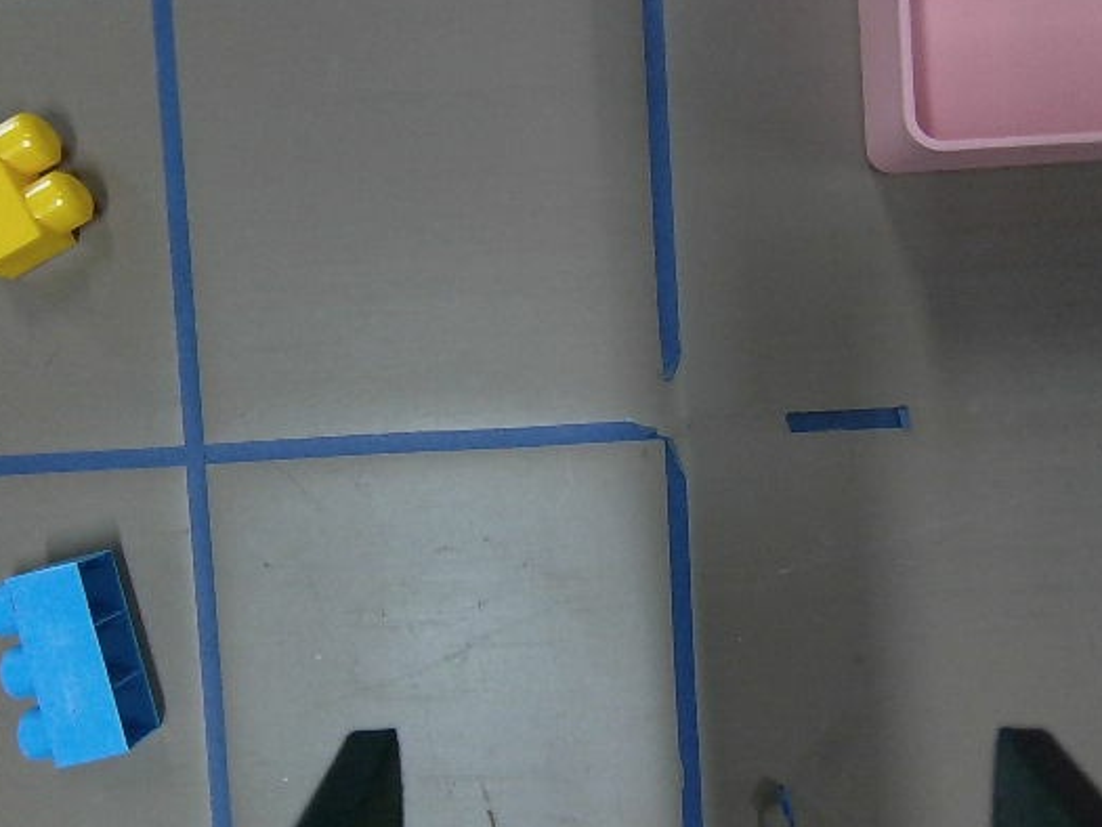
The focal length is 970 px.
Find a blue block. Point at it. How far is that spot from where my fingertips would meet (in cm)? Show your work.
Where the fingertips would meet: at (704, 743), depth ≈ 16.0 cm
Blue block: at (80, 664), depth ≈ 46.2 cm
Ahead = object depth − fingertip depth = 46.2 − 16.0 = 30.2 cm
Right of the fingertips ≈ -27.3 cm
Down from the fingertips ≈ 7.1 cm
Straight-line distance = √(ahead² + right² + down²) = √(30.2² + (-27.3)² + 7.1²) = 41.3 cm
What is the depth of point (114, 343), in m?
0.48
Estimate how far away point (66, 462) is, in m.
0.49
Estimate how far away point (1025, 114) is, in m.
0.47
